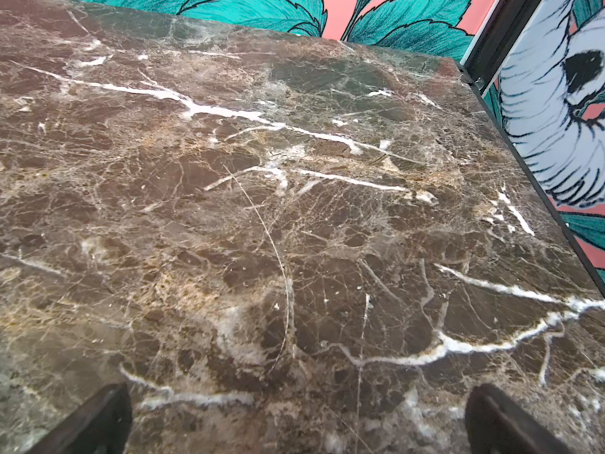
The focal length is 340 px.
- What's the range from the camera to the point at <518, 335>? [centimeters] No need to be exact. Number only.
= 20
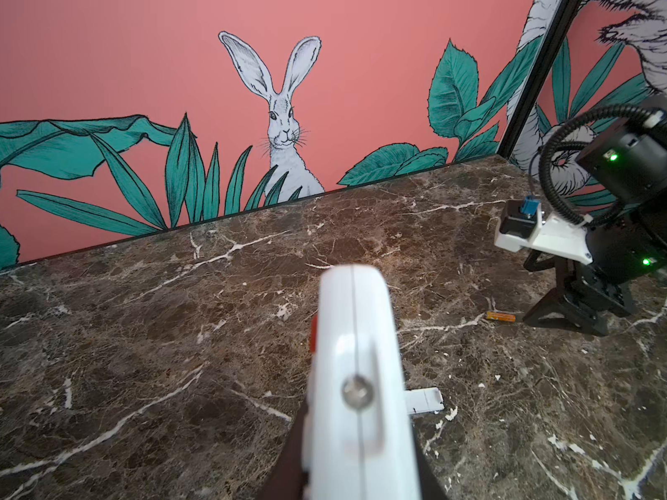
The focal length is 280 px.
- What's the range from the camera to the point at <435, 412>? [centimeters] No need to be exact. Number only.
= 35
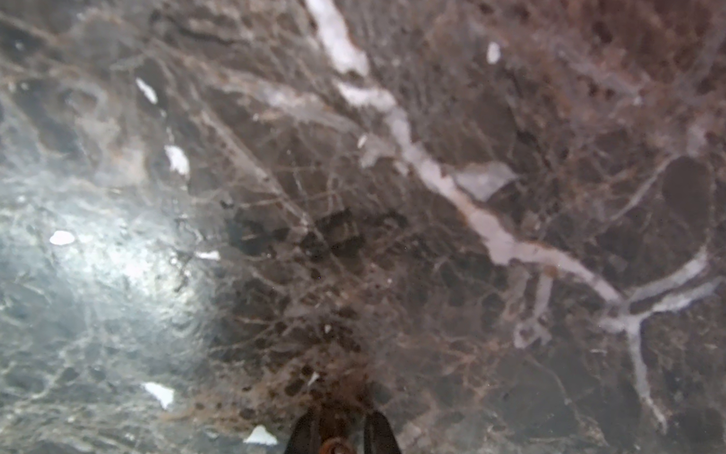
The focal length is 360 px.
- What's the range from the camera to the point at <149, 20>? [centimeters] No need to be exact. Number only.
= 6
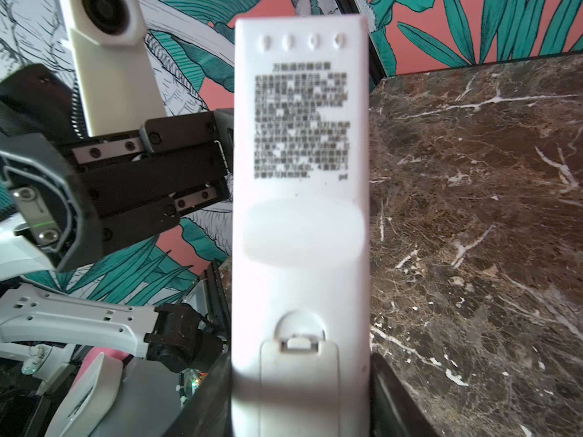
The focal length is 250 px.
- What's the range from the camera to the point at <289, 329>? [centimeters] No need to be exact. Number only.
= 8
